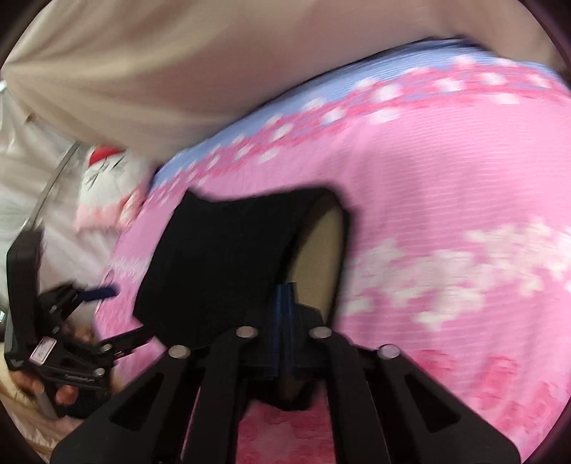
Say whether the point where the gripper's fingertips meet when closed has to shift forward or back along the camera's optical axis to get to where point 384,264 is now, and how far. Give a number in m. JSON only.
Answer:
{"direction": "forward", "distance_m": 0.027}

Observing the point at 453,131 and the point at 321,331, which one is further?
the point at 453,131

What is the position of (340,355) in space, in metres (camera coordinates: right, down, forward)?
(0.019, 0.041, 0.065)

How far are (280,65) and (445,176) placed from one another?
32.6 cm

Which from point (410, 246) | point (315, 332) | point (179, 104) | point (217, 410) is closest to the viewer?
point (217, 410)

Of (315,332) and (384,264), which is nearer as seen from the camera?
(315,332)

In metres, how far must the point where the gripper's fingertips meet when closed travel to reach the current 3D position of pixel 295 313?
0.036

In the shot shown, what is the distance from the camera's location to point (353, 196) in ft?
0.677

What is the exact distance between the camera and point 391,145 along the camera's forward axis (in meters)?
0.202

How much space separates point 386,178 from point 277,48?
282 mm

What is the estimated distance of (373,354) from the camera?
0.227 feet

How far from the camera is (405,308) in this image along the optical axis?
0.429ft

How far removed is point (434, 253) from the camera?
5.27 inches

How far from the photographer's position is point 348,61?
0.957 feet

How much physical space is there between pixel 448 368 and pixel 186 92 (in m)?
0.550

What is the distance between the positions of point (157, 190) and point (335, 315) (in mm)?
735

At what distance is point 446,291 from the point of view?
117 millimetres

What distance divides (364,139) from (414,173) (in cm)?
8.4

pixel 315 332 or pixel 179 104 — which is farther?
pixel 179 104

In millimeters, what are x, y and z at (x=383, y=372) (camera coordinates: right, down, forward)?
(33, 46, 57)

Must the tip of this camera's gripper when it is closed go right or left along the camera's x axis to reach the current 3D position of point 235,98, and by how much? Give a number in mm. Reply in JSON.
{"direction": "left", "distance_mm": 102}

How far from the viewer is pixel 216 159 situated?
0.465 metres

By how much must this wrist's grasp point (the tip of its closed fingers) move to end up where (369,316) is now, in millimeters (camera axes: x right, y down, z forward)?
(61, 24, 16)

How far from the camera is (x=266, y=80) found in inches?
13.50

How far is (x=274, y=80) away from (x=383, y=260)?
14.78 inches

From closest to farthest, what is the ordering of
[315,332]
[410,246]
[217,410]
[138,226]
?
[217,410], [315,332], [410,246], [138,226]

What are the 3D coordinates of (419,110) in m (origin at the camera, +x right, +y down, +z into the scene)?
(0.163, -0.149, 0.196)
